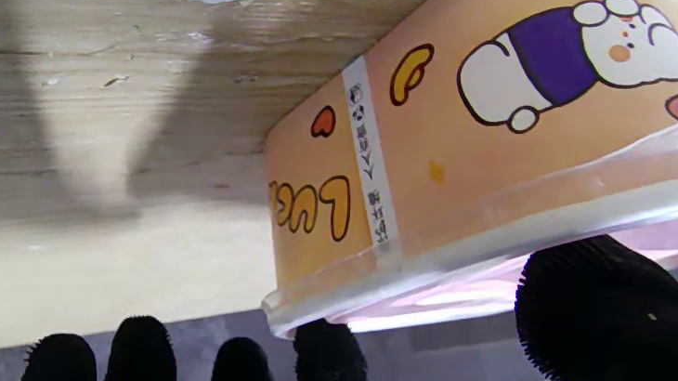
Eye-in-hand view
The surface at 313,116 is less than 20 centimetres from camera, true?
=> Yep.
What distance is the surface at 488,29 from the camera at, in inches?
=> That's 3.9 inches.
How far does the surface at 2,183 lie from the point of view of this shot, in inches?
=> About 5.1 inches from the camera.
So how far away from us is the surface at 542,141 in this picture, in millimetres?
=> Roughly 91 millimetres from the viewpoint.
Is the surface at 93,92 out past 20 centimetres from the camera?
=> Nope.
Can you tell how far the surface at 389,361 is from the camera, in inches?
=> Looks like 18.8 inches.
